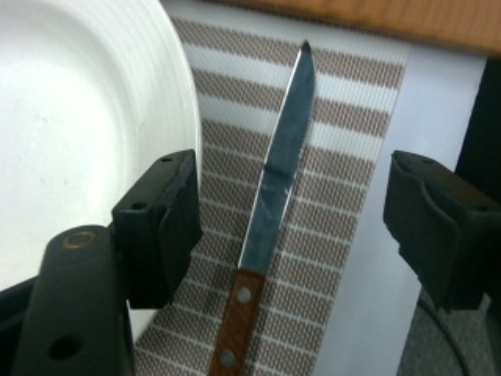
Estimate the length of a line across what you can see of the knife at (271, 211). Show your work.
Actual span ≈ 1.3 cm
Endpoints: (254, 207), (282, 215)
Span in pixels = √((282 - 254)² + (215 - 207)²) = 29 px
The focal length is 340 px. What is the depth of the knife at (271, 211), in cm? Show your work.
Depth = focal length · actual span / span in pixels = 340 · 1.3 / 29 = 15.2 cm
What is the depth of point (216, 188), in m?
0.16
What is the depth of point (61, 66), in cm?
16.8
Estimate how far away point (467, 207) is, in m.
0.07
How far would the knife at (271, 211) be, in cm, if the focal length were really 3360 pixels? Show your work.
Depth = focal length · actual span / span in pixels = 3360 · 1.3 / 29 = 150.6 cm
